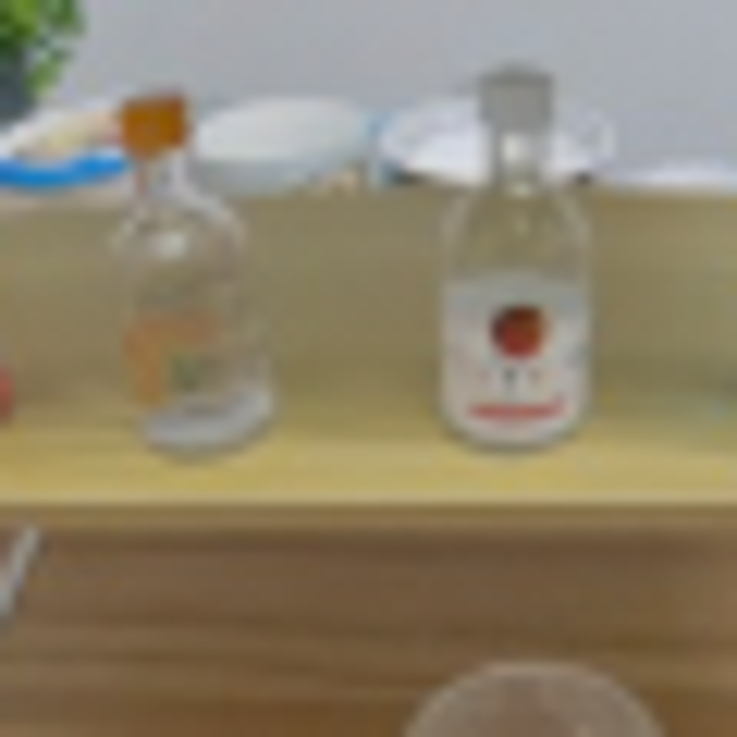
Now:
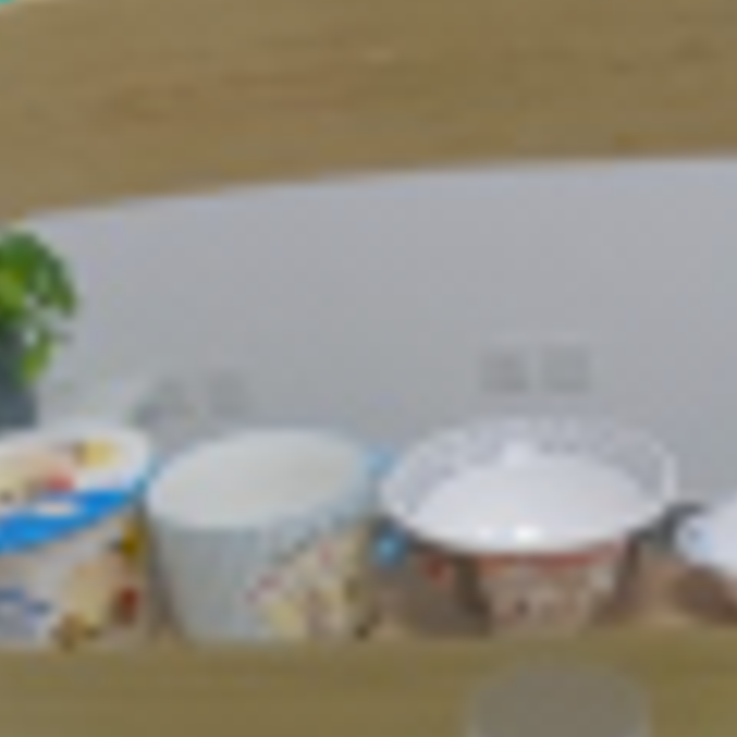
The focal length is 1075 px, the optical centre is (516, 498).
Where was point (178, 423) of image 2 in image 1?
hidden
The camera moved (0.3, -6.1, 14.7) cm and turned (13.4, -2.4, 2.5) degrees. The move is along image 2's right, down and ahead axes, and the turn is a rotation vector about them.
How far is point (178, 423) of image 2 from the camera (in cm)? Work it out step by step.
In image 1: hidden, so can't triangulate
Depth ≈ 203.4 cm
